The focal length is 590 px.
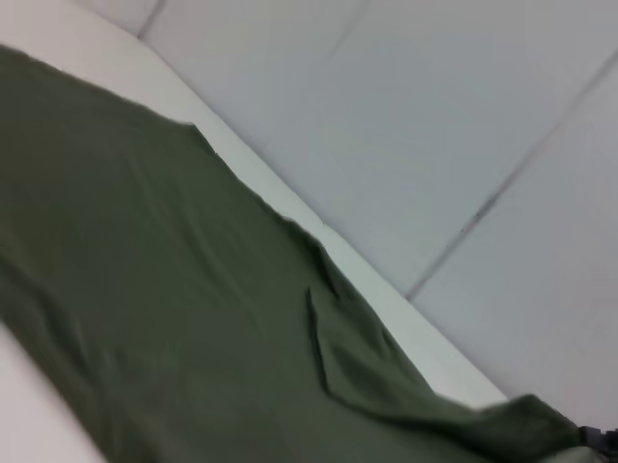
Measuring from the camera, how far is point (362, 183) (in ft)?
3.29

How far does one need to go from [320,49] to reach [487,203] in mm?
414

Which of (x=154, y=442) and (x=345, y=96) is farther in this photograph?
(x=345, y=96)

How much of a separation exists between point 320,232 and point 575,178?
0.38 meters

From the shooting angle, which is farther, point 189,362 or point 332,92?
point 332,92

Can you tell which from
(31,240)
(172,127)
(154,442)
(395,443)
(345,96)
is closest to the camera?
(154,442)

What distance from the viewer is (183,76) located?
47.54 inches

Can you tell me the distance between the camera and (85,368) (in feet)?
0.95

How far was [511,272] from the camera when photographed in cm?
87.4

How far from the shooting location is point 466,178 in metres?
0.92

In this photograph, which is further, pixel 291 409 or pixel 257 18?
pixel 257 18

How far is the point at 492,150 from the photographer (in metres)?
0.90

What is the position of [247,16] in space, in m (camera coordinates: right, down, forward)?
(-0.105, -0.424, 1.147)

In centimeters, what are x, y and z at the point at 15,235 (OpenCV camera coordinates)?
(-16.5, 0.0, 34.2)

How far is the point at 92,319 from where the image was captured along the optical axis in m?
0.33

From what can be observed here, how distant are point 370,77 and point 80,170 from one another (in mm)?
647

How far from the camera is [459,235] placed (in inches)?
36.03

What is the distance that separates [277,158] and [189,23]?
366 millimetres

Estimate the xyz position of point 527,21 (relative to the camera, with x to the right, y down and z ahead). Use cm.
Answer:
(34.0, -32.3, 89.6)

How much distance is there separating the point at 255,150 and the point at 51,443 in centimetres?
90.0

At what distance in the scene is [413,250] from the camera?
37.30 inches

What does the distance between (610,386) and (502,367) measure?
140mm

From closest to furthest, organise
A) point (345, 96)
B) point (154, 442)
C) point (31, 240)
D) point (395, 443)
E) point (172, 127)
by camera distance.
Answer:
point (154, 442) → point (31, 240) → point (395, 443) → point (172, 127) → point (345, 96)
